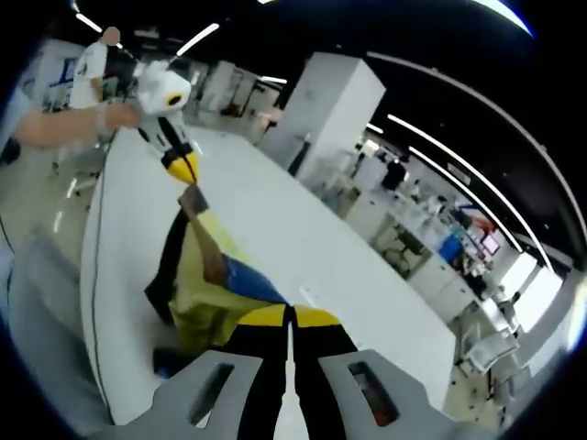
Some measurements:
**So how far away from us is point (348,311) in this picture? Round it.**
55 cm

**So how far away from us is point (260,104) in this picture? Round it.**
567 cm

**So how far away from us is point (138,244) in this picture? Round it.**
40 cm

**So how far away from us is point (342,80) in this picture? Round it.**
227 cm

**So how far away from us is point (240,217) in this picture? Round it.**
71 cm

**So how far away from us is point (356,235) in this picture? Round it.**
106 cm

